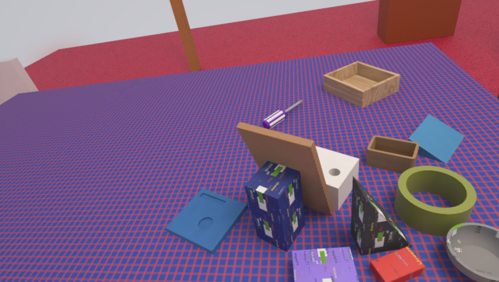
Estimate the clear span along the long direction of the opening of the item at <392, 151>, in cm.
7 cm.
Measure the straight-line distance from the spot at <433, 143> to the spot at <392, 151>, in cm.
8 cm.
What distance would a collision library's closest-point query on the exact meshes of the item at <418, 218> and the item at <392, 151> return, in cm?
3 cm.
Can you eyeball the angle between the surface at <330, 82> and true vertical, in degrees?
0 degrees.
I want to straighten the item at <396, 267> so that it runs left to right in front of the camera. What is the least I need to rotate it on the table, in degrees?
17 degrees.
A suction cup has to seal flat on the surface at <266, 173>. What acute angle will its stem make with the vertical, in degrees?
0 degrees.
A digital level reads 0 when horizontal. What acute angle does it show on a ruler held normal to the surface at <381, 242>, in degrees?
0 degrees.
